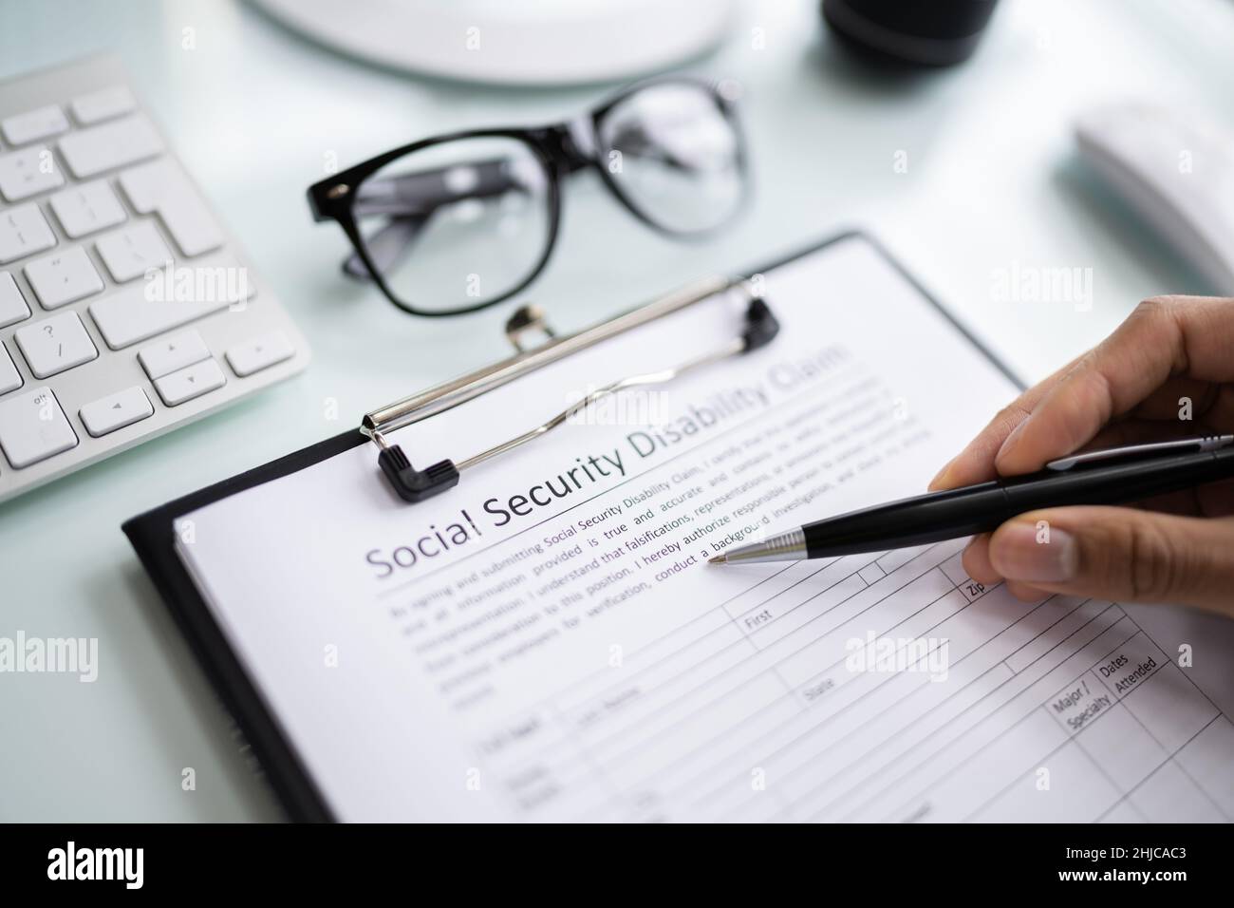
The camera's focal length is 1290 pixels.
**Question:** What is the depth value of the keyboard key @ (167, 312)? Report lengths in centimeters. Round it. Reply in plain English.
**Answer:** The keyboard key @ (167, 312) is at a depth of 37 centimeters.

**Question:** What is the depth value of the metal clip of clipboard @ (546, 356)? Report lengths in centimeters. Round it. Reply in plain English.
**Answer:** The metal clip of clipboard @ (546, 356) is at a depth of 37 centimeters.

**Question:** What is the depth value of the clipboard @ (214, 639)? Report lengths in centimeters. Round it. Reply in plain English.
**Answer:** The clipboard @ (214, 639) is at a depth of 32 centimeters.

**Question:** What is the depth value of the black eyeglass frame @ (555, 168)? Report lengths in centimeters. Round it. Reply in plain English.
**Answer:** The black eyeglass frame @ (555, 168) is at a depth of 43 centimeters.

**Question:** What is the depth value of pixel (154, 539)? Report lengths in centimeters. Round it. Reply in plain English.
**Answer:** Pixel (154, 539) is at a depth of 33 centimeters.

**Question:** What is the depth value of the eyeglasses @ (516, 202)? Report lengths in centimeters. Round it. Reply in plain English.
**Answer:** The eyeglasses @ (516, 202) is at a depth of 44 centimeters.

